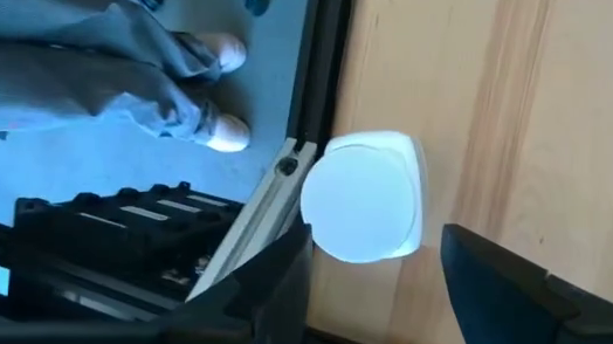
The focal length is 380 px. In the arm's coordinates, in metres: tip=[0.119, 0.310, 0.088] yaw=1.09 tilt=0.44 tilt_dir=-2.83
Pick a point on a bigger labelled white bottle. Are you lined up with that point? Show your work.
Bigger labelled white bottle: at (364, 184)
Where the gripper would land: (381, 240)
Error right in the image ≈ -0.006 m
Error up in the image ≈ 0.016 m
Image right, in the arm's axes = (cos(yaw), sin(yaw)) = (cos(1.09), sin(1.09)) = (0.462, 0.887)
Image up, in the arm's axes = (-sin(yaw), cos(yaw)) = (-0.887, 0.462)
Move = error right × image right + error up × image up = -0.006 × (0.462, 0.887) + 0.016 × (-0.887, 0.462) = (-0.017, 0.002) m
Target = tip + move = (0.119, 0.310) + (-0.017, 0.002) = (0.102, 0.312) m
Length of the move = √((-0.017)² + 0.002²) = 0.017 m
Lined up (within 0.02 m)? 0.017 < 0.02, so yes
